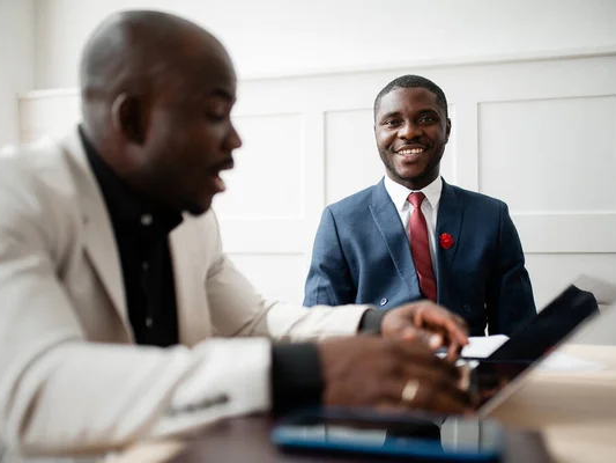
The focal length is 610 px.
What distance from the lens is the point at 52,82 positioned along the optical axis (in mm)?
3292

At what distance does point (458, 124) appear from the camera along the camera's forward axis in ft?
8.95

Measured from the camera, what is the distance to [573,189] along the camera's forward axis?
2.65m

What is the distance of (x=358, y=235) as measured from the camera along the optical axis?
5.84 ft

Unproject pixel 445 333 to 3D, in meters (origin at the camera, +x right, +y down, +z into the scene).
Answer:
(0.21, 0.15, 0.93)

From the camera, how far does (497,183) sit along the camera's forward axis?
2714 mm

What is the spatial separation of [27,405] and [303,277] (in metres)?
2.36

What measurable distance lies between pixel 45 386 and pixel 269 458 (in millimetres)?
224

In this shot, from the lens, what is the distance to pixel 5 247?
0.64 meters

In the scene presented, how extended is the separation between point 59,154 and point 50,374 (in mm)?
356

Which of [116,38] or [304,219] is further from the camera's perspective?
[304,219]

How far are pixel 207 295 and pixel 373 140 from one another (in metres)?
1.84

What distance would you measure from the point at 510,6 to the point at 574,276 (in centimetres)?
122

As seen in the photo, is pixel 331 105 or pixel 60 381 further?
pixel 331 105

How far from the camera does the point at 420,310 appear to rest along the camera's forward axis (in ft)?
3.14

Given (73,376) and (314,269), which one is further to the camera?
(314,269)

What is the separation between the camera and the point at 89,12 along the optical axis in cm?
322

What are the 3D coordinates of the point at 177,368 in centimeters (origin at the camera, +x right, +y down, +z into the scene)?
(-12, 13, 57)

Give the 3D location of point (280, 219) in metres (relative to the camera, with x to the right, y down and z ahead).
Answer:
(-0.13, -0.06, 2.92)

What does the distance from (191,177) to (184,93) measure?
0.12 metres

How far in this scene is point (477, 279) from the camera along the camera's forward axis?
5.55ft

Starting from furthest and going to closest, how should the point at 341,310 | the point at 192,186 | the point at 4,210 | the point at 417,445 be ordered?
the point at 341,310 → the point at 192,186 → the point at 4,210 → the point at 417,445

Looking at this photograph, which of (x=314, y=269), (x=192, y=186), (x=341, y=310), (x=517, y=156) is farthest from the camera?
(x=517, y=156)
